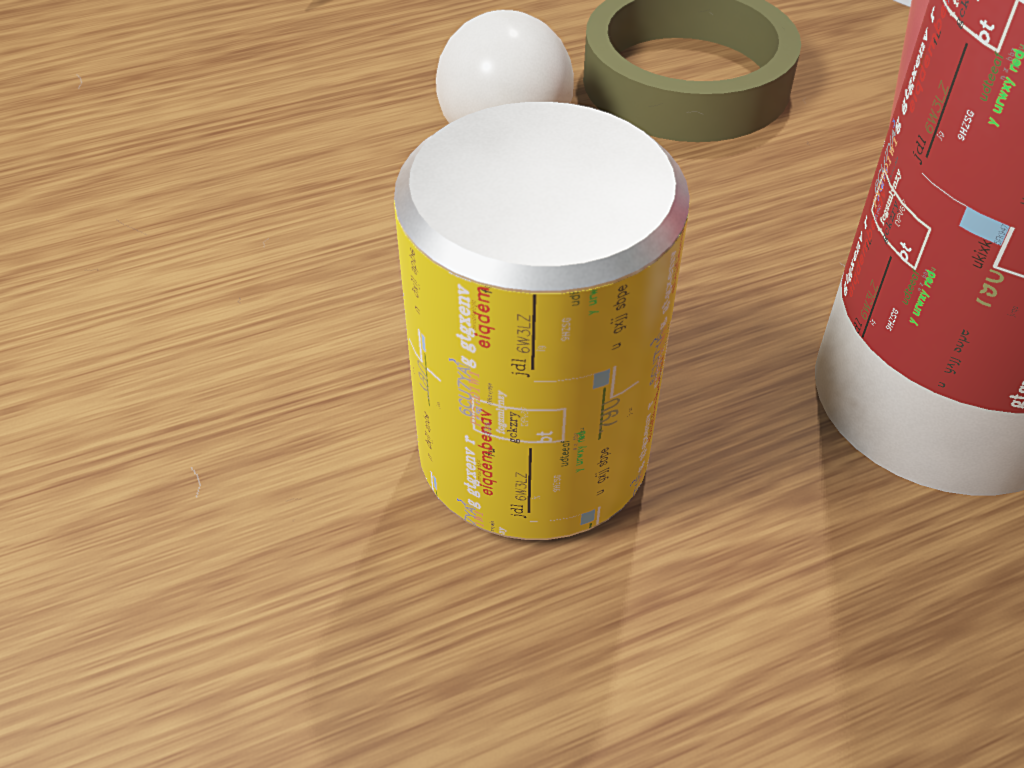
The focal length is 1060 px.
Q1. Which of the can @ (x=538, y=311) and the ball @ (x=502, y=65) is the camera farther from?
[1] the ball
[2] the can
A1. [1]

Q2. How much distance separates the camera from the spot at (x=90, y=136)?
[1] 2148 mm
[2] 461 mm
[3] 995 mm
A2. [2]

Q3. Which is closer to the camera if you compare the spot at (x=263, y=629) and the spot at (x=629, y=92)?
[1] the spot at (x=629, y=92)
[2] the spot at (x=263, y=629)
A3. [2]

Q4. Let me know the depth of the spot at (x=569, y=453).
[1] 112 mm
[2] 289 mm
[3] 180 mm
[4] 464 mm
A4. [2]

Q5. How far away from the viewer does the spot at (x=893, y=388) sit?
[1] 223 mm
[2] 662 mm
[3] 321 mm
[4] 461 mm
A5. [3]

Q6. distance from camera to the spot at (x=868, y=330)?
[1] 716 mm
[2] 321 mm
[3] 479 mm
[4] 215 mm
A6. [2]

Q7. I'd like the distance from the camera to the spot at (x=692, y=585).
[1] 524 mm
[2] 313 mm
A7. [2]

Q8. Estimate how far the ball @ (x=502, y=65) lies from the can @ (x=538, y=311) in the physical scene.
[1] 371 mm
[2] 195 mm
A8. [2]

